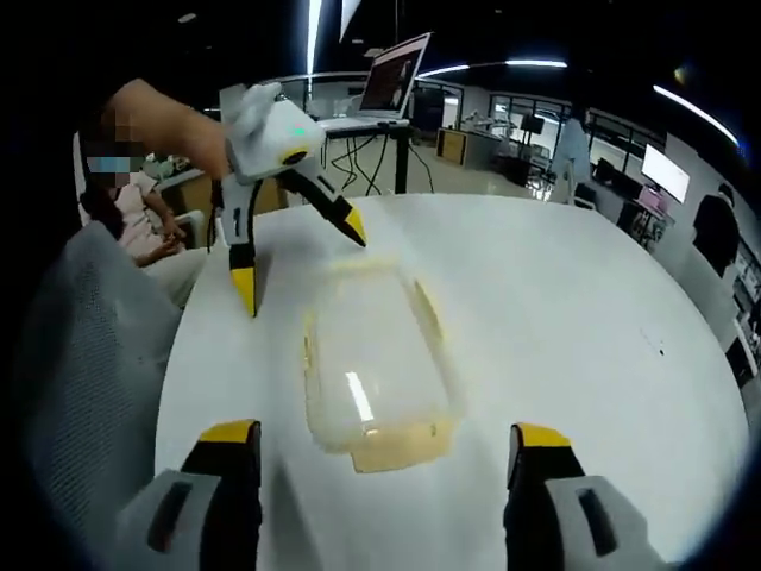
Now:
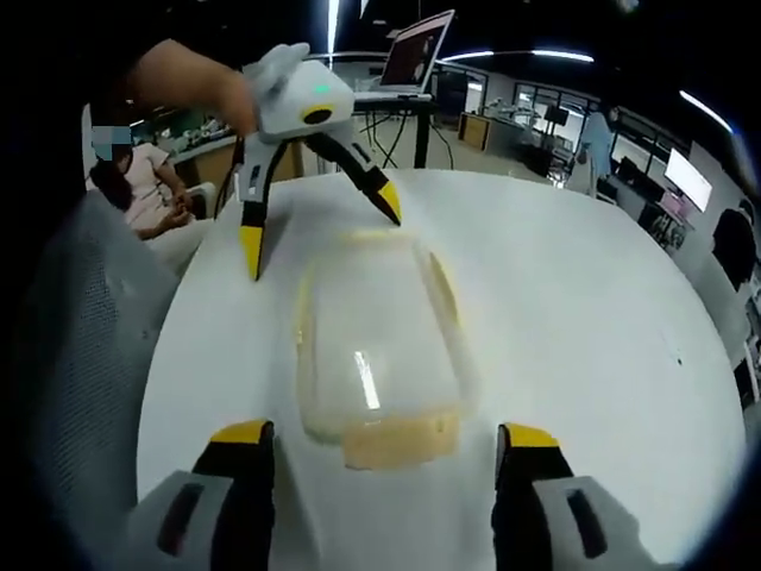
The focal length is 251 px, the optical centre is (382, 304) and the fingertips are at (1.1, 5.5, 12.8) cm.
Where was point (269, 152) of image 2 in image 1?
[247, 193]
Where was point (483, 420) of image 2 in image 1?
[473, 423]
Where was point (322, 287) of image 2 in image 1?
[320, 317]
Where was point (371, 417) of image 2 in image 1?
[372, 426]
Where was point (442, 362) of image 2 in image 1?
[431, 374]
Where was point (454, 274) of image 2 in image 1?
[436, 295]
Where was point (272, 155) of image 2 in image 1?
[250, 195]
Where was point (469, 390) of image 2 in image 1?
[458, 397]
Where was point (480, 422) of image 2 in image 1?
[471, 426]
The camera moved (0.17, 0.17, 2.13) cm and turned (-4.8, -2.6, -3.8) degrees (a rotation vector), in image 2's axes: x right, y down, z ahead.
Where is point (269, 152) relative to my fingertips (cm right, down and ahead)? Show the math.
Match in image 1: (247, 193)
Lens distortion: too large to triangulate
Depth by eye ~ 17.1 cm
Right of the camera ~ -9.8 cm
Down from the camera ~ -13.2 cm
Offset = (right, down, depth) - fingertips = (-9.8, -13.2, 17.1) - (1.1, 5.5, 12.8) = (-10.9, -18.7, 4.3) cm
Between the fingers? no
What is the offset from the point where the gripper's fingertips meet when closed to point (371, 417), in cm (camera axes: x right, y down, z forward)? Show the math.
Match in image 1: (372, 426)
Lens distortion: too large to triangulate
Depth by eye ~ 13.5 cm
Right of the camera ~ -0.6 cm
Down from the camera ~ 6.6 cm
Offset = (right, down, depth) - fingertips = (-0.6, 6.6, 13.5) - (1.1, 5.5, 12.8) = (-1.7, 1.1, 0.7) cm
Between the fingers? maybe
